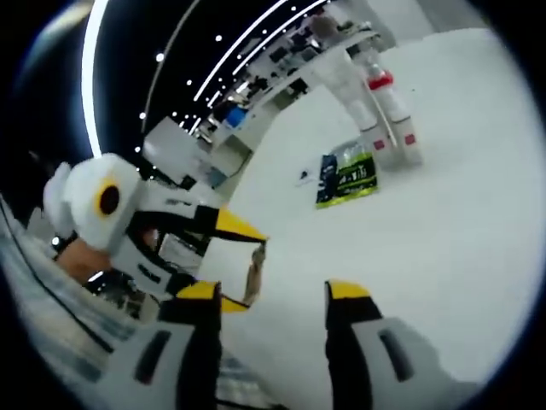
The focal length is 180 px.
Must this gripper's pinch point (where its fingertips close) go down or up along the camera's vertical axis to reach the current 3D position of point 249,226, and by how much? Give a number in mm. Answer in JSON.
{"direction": "up", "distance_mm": 35}

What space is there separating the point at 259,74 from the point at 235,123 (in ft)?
9.592

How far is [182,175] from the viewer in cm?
421.0

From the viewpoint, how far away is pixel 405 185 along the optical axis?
0.193 m

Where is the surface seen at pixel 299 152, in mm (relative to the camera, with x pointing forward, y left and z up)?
(483, -74, 143)

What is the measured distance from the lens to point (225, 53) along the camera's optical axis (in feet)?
11.638

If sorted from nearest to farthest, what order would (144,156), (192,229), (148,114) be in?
(192,229) → (148,114) → (144,156)

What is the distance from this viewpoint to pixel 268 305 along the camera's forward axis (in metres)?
0.252

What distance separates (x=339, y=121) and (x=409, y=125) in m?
0.294

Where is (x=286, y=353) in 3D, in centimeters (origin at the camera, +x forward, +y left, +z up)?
(17.4, -1.7, -19.7)

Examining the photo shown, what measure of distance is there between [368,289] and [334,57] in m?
0.281

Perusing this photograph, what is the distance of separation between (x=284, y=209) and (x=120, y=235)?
12.19 inches

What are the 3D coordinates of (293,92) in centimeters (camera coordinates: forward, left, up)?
(288.9, -37.1, 208.3)

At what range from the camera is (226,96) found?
4.776m

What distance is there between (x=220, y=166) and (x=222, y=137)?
68.3 centimetres

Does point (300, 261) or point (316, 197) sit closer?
point (300, 261)

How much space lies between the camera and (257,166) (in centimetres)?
68.7

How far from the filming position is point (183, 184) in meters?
4.378

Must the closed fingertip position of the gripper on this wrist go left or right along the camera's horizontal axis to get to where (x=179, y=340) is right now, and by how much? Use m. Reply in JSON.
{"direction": "left", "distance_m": 0.047}

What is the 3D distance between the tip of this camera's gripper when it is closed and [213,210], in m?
0.085

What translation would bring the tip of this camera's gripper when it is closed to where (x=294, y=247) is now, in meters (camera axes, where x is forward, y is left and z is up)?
(0.164, -0.025, -0.018)

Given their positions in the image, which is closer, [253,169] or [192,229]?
[192,229]

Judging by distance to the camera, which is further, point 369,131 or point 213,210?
point 369,131

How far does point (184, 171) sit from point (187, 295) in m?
4.665

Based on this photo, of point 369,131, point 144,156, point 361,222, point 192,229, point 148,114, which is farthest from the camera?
point 144,156

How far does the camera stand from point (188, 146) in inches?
164.11

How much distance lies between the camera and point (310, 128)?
0.529 metres
